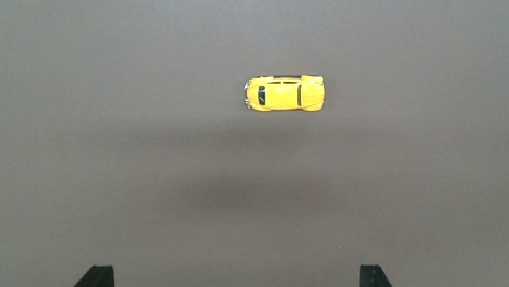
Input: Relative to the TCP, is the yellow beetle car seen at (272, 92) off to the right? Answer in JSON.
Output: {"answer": true}
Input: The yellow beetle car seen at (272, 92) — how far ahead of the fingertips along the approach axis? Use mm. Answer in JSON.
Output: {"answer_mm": 393}
